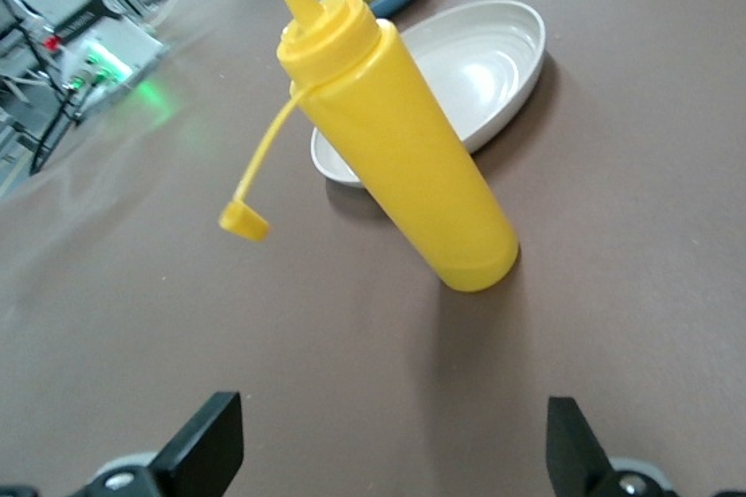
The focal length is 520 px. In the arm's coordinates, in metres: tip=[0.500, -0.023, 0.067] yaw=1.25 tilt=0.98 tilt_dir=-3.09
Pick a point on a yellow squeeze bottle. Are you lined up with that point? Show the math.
Yellow squeeze bottle: pixel (360, 88)
Spot straight below the gripper: (487, 469)
Error right in the image ≈ 0.016 m (as if seen from straight overhead; perspective puts the point's pixel left of the landing spot)
Error up in the image ≈ 0.089 m
Image right, in the arm's axes = (cos(yaw), sin(yaw)) = (cos(1.25), sin(1.25)) = (0.315, 0.949)
Image up, in the arm's axes = (-sin(yaw), cos(yaw)) = (-0.949, 0.315)
Move = error right × image right + error up × image up = 0.016 × (0.315, 0.949) + 0.089 × (-0.949, 0.315) = (-0.079, 0.043) m
New position = tip + move = (0.500, -0.023) + (-0.079, 0.043) = (0.421, 0.020) m
Distance to move = √((-0.079)² + 0.043²) = 0.090 m
Lined up (within 0.02 m)? 0.090 ≥ 0.02, so no
